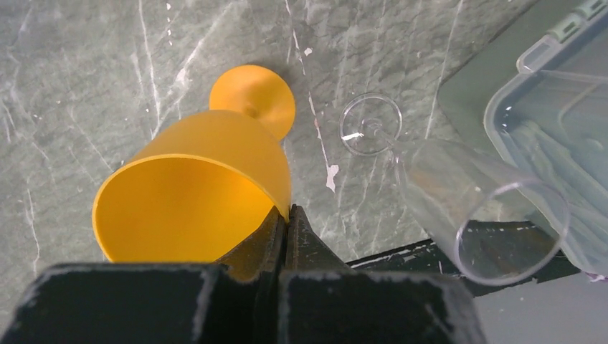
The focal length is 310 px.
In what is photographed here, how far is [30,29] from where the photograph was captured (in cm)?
26.2

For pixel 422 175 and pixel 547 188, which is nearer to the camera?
pixel 547 188

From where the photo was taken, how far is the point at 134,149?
1.019 feet

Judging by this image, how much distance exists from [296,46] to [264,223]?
0.736ft

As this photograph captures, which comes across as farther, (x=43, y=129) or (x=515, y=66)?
(x=43, y=129)

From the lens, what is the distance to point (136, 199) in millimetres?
144

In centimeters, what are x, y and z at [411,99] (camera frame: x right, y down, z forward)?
(11.4, -7.8, 32.3)

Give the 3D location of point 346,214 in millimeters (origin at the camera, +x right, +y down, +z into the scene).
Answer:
(51, 48, 367)

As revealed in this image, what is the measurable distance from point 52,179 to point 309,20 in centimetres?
30.2

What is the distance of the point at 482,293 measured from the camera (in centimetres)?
43.5

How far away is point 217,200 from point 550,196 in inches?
6.47

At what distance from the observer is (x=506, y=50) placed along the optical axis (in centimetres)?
25.3

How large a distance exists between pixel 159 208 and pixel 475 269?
6.12 inches

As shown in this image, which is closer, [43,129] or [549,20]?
[549,20]

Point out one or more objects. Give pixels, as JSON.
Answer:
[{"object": "orange wine glass", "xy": [193, 186]}]

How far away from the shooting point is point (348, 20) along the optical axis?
28.8 centimetres

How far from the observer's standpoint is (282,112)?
0.27m

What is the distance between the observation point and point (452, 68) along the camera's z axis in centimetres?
31.6
